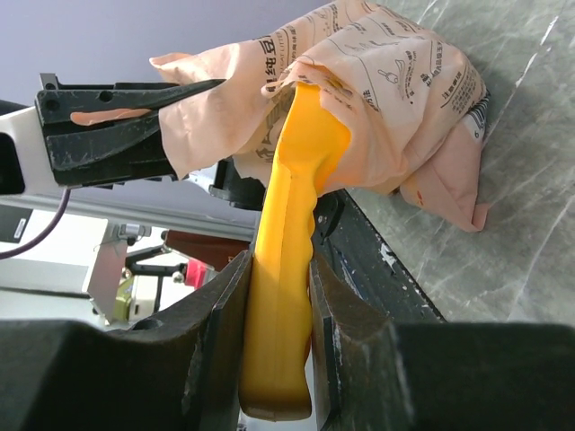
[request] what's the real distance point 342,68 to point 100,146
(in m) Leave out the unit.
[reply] 0.164
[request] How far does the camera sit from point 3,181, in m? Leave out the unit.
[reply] 0.222
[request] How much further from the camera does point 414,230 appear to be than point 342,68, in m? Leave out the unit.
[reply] 0.120
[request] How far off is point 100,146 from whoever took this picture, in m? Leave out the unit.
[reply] 0.232
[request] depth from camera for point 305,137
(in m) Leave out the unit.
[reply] 0.178
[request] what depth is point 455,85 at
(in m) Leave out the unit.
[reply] 0.233
